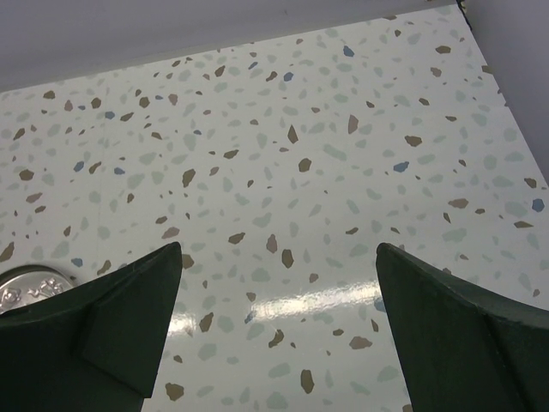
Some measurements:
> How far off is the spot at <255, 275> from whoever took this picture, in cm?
35.6 cm
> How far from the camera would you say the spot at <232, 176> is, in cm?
40.1 cm
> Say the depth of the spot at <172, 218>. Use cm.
38.8 cm
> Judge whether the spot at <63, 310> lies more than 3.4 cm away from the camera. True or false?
true
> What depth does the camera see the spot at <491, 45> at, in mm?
454 mm
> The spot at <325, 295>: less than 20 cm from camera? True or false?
false
